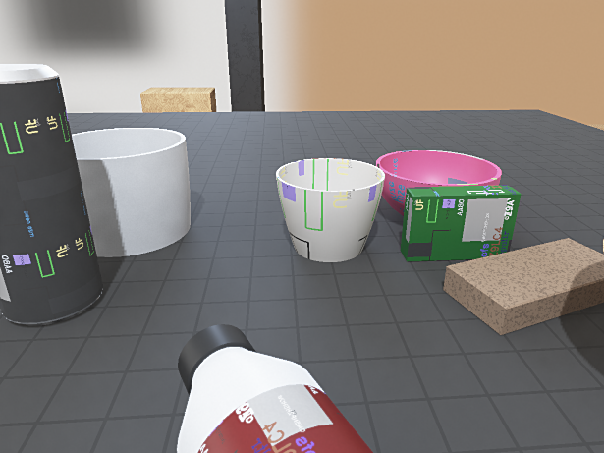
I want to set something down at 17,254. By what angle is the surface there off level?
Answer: About 90 deg
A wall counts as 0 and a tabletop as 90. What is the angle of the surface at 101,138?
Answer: About 0 deg
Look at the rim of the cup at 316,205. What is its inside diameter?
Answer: About 7.4 cm
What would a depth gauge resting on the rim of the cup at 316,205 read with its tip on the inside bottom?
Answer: About 5.4 cm
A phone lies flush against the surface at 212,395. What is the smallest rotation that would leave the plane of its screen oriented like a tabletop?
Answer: About 30 deg
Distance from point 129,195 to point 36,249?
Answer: About 8.4 cm
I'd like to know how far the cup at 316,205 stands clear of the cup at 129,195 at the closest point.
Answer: About 7.4 cm
